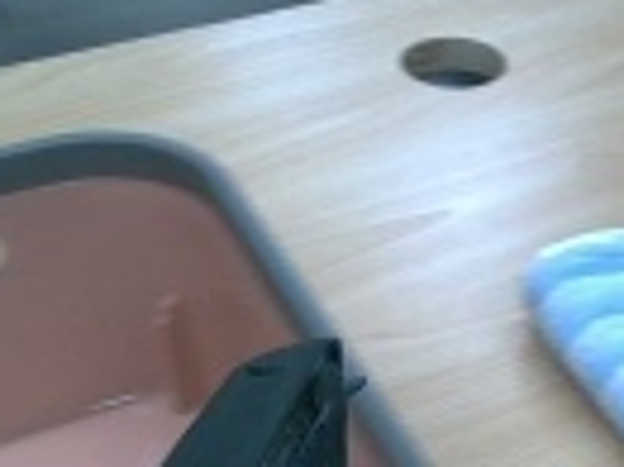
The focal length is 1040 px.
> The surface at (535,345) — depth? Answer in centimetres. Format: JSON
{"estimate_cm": 33.5}
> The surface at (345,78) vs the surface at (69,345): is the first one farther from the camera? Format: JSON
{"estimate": true}
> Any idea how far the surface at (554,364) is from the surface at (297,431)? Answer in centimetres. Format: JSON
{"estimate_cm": 25.5}
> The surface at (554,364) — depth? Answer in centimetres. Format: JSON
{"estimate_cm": 32.7}
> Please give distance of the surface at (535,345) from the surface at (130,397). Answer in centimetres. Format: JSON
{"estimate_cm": 12.8}
